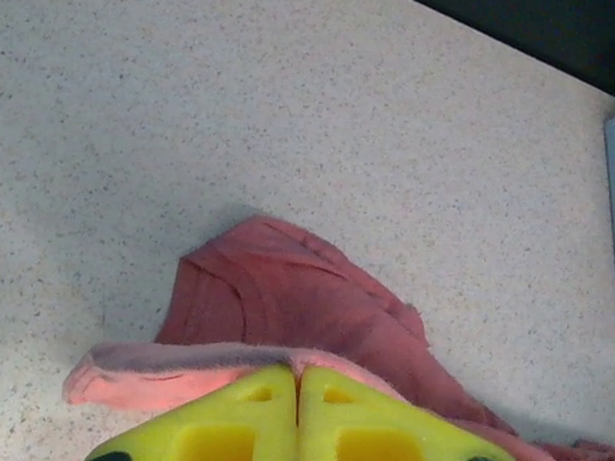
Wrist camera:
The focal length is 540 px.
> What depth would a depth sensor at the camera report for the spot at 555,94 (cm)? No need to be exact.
73 cm
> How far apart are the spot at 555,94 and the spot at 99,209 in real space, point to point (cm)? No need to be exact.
61 cm
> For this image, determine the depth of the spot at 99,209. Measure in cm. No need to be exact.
44 cm
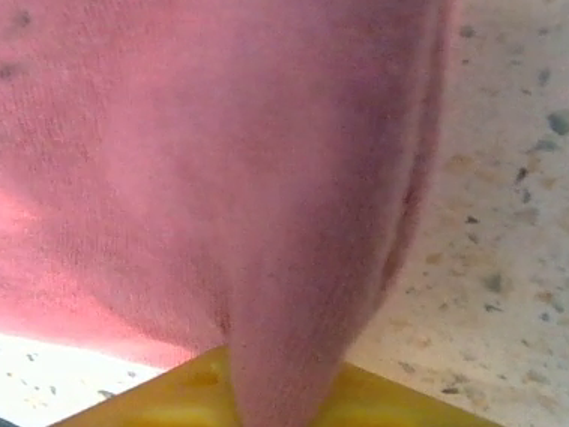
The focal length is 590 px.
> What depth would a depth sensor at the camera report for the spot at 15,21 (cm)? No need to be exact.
8 cm
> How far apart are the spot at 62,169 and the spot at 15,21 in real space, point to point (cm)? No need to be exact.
2 cm
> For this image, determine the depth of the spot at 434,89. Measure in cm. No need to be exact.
7 cm
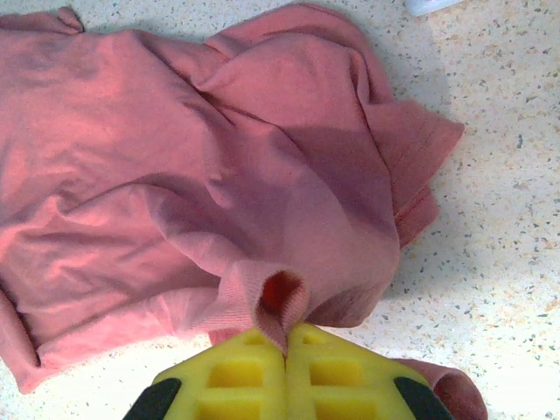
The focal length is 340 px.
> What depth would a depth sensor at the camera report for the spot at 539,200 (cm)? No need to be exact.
19 cm
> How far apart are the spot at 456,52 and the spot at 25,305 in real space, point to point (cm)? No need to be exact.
46 cm
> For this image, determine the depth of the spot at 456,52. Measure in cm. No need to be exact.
20 cm
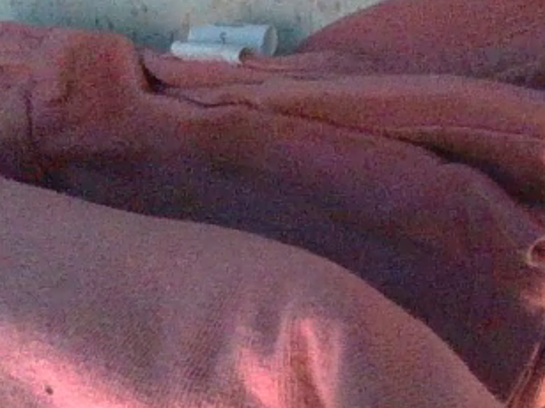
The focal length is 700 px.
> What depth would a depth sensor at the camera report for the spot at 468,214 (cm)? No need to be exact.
14 cm
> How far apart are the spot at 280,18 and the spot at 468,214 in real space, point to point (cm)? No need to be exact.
8 cm
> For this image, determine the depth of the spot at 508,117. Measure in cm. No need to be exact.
13 cm
